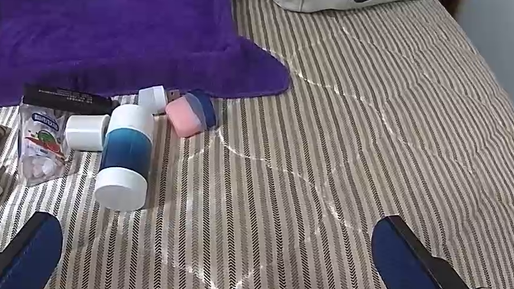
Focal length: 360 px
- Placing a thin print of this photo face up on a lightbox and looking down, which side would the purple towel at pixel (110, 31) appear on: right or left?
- left
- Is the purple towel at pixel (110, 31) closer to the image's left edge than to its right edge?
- yes
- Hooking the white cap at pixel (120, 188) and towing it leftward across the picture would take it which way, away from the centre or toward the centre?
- away from the centre
